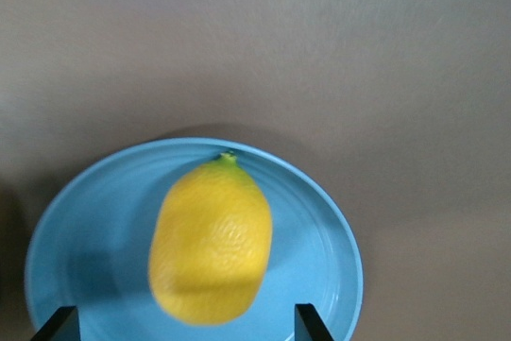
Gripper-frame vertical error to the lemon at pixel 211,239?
3.1 cm up

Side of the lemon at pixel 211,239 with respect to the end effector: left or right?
right

